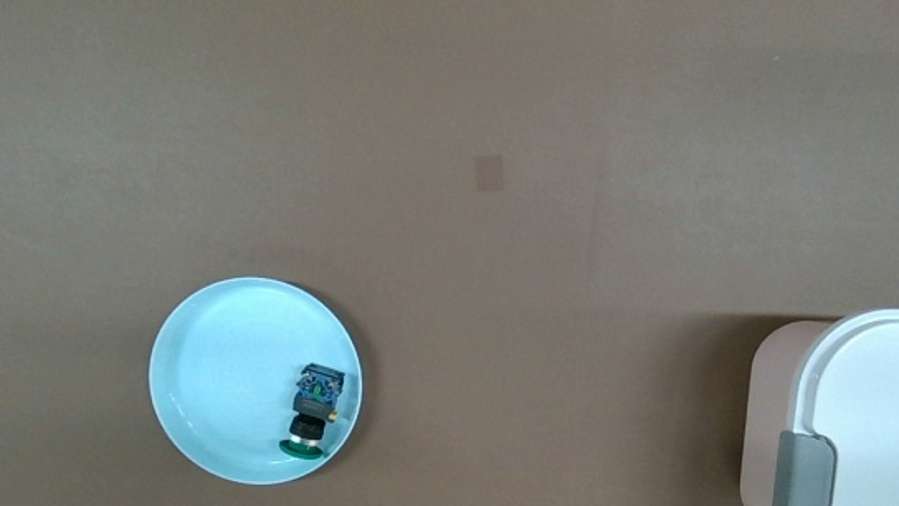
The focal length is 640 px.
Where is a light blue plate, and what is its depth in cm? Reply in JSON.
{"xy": [235, 346], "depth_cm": 57.0}
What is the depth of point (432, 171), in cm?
55.3
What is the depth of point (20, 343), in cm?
56.7
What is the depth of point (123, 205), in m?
0.55
